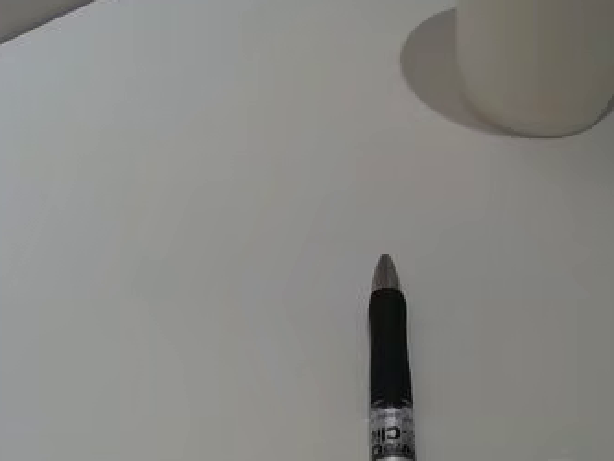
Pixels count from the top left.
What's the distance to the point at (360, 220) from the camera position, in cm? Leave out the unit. 25.5
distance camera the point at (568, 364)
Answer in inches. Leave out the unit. 8.5
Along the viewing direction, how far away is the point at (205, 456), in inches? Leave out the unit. 7.9
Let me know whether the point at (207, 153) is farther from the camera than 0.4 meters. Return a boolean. False
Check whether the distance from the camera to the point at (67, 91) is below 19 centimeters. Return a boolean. False
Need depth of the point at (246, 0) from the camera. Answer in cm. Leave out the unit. 34.7
